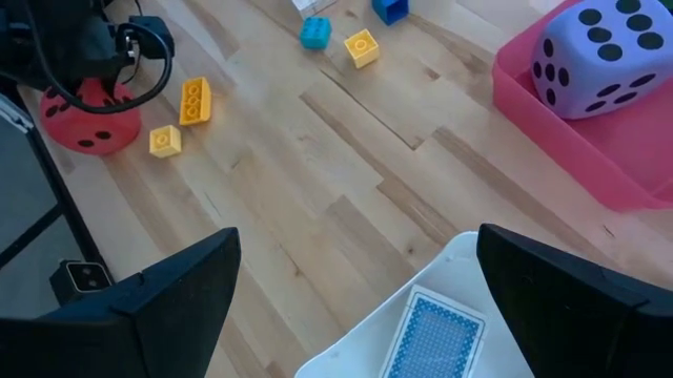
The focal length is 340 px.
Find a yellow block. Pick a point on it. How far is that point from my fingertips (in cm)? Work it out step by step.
Where the fingertips would meet: pixel (368, 244), depth ≈ 10.9 cm
Yellow block: pixel (361, 43), depth ≈ 40.4 cm
Forward = object depth - fingertip depth = 40.4 - 10.9 = 29.5 cm
Right of the fingertips ≈ 2.1 cm
Down from the fingertips ≈ -18.8 cm
Distance = √(forward² + right² + down²) = √(29.5² + 2.1² + (-18.8)²) = 35.0 cm
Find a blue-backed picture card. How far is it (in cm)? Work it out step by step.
Location: (435, 347)
Edge pixels: (397, 330), (477, 360)
Apparent size = √((477 - 397)² + (360 - 330)²) = 85 px
True size ≈ 6.4 cm
Distance = focal length · true size / apparent size = 340 · 6.4 / 85 = 25.6 cm
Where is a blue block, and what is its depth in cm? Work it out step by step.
Location: (317, 30)
Edge pixels: (301, 33), (330, 33)
Apparent size = 330 - 301 = 29 px
True size ≈ 3.7 cm
Distance = focal length · true size / apparent size = 340 · 3.7 / 29 = 43.4 cm
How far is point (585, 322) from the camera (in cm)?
6.8
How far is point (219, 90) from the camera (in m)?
0.46
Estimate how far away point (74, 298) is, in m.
0.36
